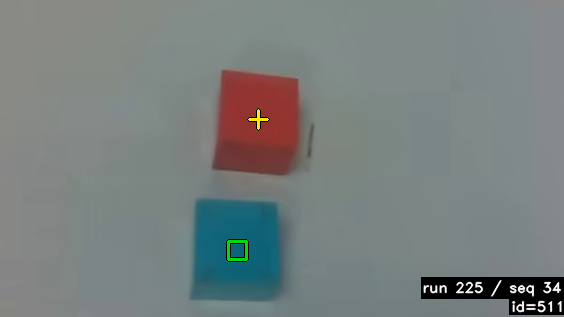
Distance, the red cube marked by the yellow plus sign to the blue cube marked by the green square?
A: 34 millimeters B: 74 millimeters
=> B: 74 millimeters
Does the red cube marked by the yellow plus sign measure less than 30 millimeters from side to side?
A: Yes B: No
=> B: No
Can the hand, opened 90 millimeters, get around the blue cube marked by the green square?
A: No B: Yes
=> B: Yes
